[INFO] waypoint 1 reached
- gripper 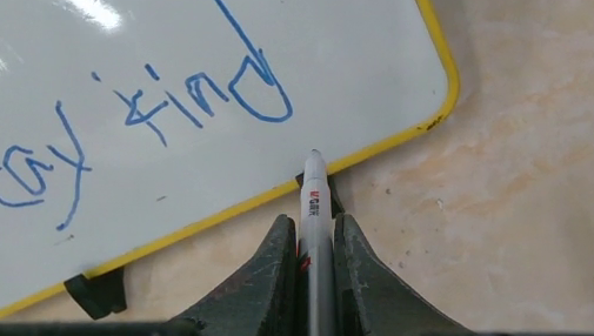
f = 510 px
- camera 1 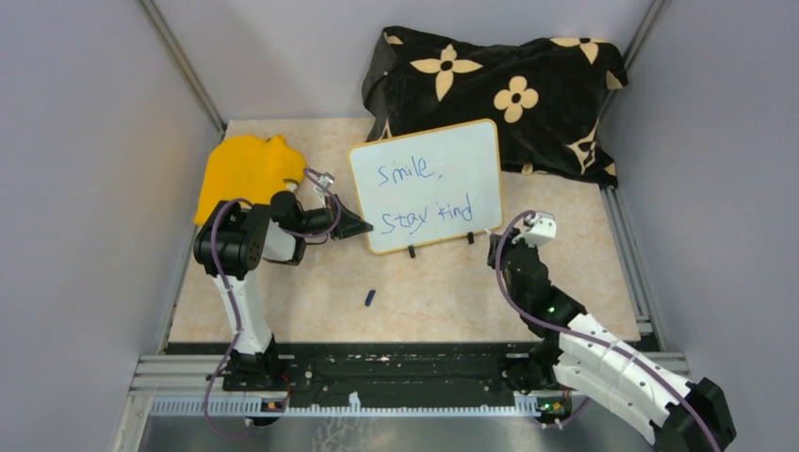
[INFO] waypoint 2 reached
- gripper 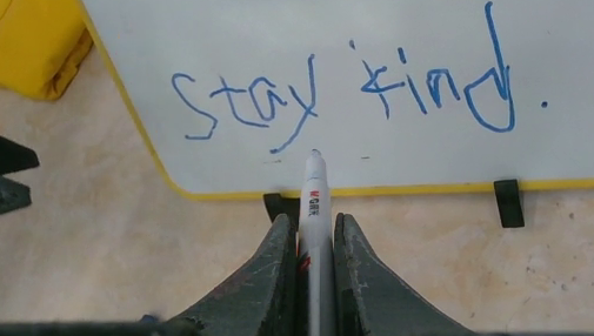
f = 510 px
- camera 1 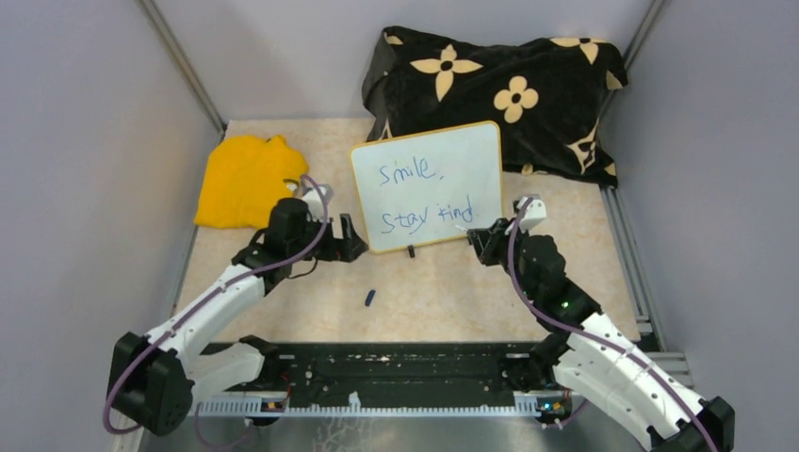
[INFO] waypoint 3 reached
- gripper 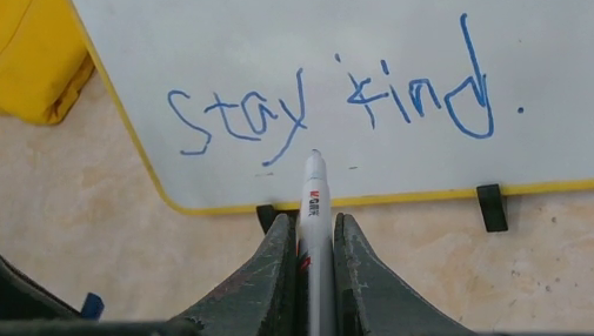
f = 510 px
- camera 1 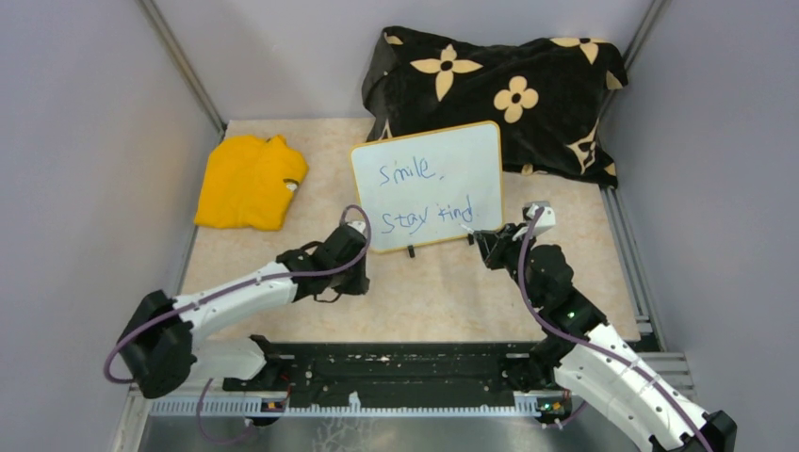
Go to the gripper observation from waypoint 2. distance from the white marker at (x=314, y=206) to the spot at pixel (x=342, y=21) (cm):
16
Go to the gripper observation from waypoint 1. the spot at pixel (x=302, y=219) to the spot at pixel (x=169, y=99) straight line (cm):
14
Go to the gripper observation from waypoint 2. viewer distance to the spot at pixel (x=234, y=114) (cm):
34
